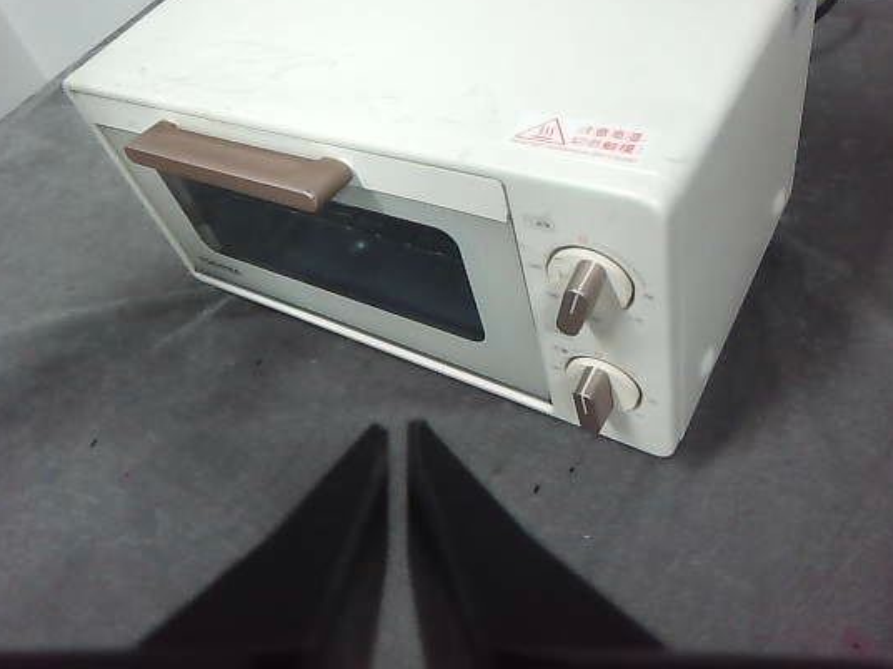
Left or right of the gripper: the oven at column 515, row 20?
A) right
B) left
-> A
Looking at the wrist camera feed, what's the up/down separation between the oven and the gripper's pointing line?
A) 5.2 centimeters down
B) 5.2 centimeters up
-> B
how far do I still have to push forward to be even with the oven
A) 27.2 centimeters
B) 58.1 centimeters
-> A
